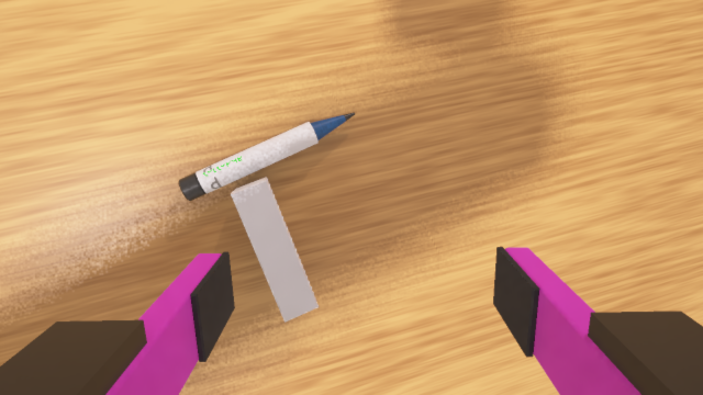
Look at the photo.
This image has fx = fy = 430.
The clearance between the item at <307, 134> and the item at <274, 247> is 4 millimeters.
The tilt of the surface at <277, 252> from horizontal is 0°.
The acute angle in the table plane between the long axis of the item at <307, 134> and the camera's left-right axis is 25°.
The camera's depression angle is 78°.
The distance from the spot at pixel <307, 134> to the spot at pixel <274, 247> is 72 millimeters.
